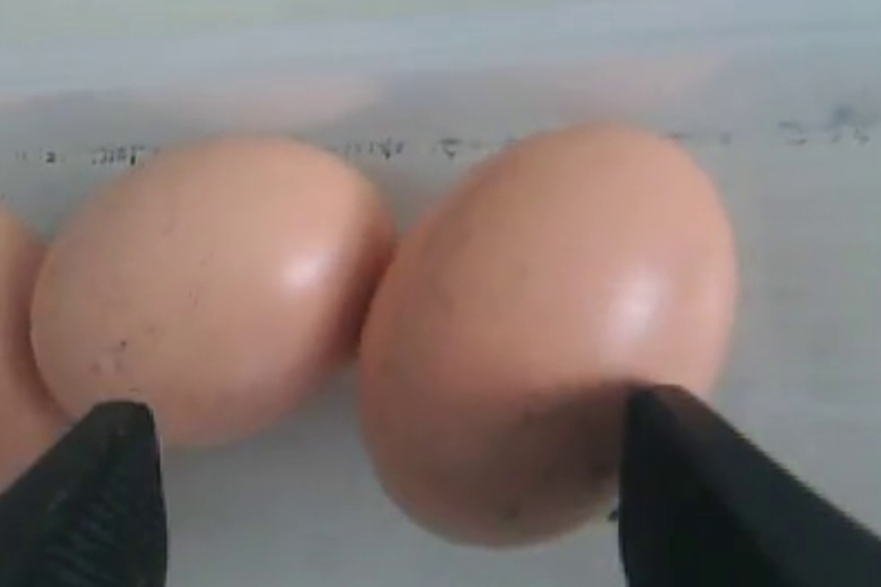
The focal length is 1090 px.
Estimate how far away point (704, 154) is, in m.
0.169
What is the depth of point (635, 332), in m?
0.122
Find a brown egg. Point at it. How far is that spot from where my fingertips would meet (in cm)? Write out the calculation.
Where the fingertips would meet: at (388, 476), depth ≈ 12.0 cm
Brown egg: at (572, 279), depth ≈ 12.3 cm
Forward = object depth - fingertip depth = 12.3 - 12.0 = 0.3 cm
Right of the fingertips ≈ 2.1 cm
Down from the fingertips ≈ -2.1 cm
Total distance = sqrt(forward^2 + right^2 + down^2) = sqrt(0.3^2 + 2.1^2 + (-2.1)^2) = 3.0 cm
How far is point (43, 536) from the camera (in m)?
0.087
